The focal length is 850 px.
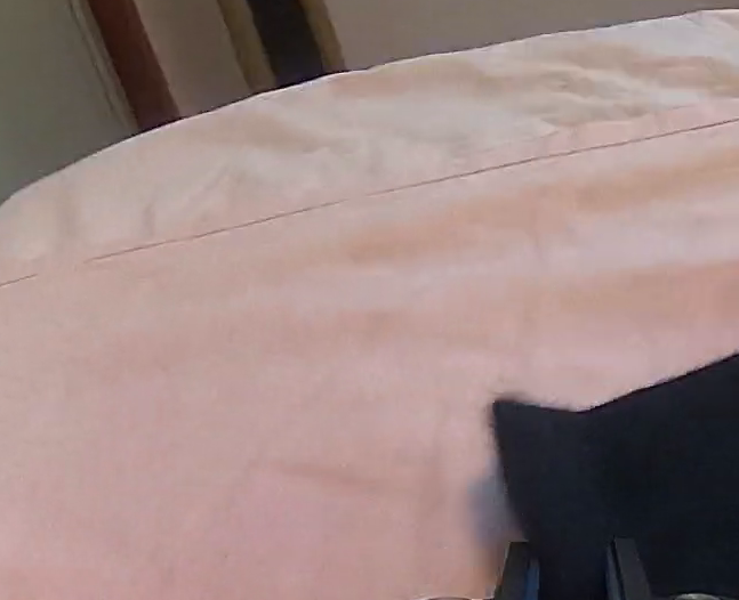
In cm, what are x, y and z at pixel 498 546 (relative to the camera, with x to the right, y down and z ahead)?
(2.8, 5.6, 18.7)

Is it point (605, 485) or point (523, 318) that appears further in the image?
point (523, 318)

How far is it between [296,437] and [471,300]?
70 millimetres

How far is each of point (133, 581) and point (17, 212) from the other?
35.5 cm

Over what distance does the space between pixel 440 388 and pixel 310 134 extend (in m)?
0.23

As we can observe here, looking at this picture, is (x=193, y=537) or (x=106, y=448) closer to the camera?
(x=193, y=537)

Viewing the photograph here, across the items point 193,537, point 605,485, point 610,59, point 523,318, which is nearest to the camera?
point 605,485

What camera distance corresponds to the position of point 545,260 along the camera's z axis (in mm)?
272

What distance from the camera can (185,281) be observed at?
34.4 cm

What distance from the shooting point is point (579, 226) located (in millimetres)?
283

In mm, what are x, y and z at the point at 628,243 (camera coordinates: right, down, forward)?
(82, -19, 266)

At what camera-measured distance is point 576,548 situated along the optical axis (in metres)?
0.15

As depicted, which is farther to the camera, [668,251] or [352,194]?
[352,194]

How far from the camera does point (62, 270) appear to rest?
1.315 feet

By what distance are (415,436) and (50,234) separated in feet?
0.99

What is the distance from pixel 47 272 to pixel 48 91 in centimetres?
86.1

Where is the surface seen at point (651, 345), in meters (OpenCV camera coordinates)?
(0.076, 0.012, 0.224)

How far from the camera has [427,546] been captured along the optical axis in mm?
193

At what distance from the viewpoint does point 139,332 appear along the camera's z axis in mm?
322

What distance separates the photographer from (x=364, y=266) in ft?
1.00

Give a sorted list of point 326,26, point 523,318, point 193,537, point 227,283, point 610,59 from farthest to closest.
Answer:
1. point 326,26
2. point 610,59
3. point 227,283
4. point 523,318
5. point 193,537

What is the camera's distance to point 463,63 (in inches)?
18.02

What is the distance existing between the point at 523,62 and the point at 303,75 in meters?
0.69
